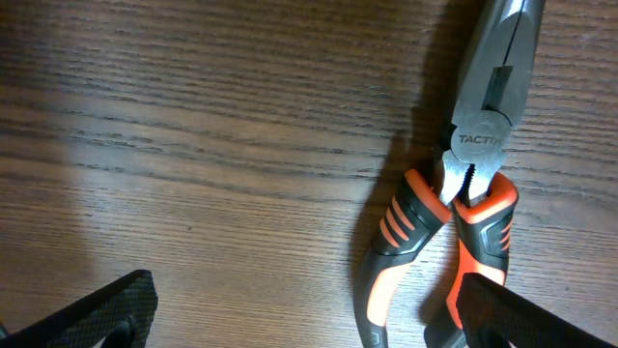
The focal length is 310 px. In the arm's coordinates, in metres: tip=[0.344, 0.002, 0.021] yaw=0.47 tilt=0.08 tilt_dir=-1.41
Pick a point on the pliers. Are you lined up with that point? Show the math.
Pliers: at (466, 184)
Going straight down, the gripper lands at: (308, 223)
Offset right in the image: about 0.050 m
Offset up in the image: about 0.027 m
Image right, in the arm's axes = (cos(yaw), sin(yaw)) = (cos(0.47), sin(0.47)) = (0.892, 0.453)
Image up, in the arm's axes = (-sin(yaw), cos(yaw)) = (-0.453, 0.892)
Move = offset right * image right + offset up * image up = 0.050 * (0.892, 0.453) + 0.027 * (-0.453, 0.892) = (0.032, 0.047) m
Target = tip + move = (0.344, 0.002) + (0.032, 0.047) = (0.376, 0.049) m
Distance to move = sqrt(0.032^2 + 0.047^2) = 0.057 m
Lined up (within 0.02 m)? 0.057 >= 0.02, so no
